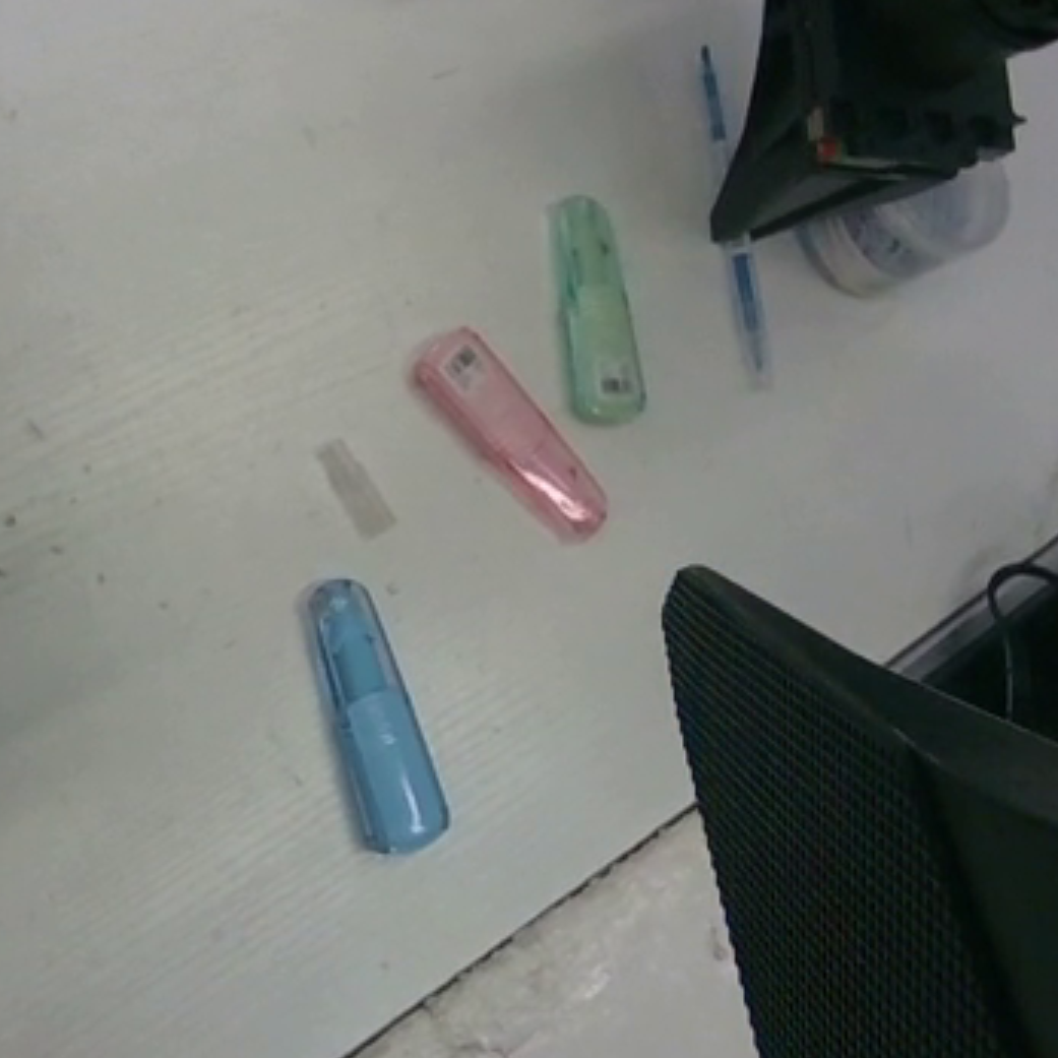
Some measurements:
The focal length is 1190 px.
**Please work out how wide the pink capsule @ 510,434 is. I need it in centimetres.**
Approximately 2.6 cm

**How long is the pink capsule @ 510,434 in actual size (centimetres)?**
Approximately 8.7 cm

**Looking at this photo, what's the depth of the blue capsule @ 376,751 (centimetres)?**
Approximately 36.4 cm

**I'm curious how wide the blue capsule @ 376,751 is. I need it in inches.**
Approximately 1.0 in

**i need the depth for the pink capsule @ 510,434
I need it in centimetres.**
Approximately 40.5 cm

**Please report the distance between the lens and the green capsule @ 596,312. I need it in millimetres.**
Approximately 429 mm

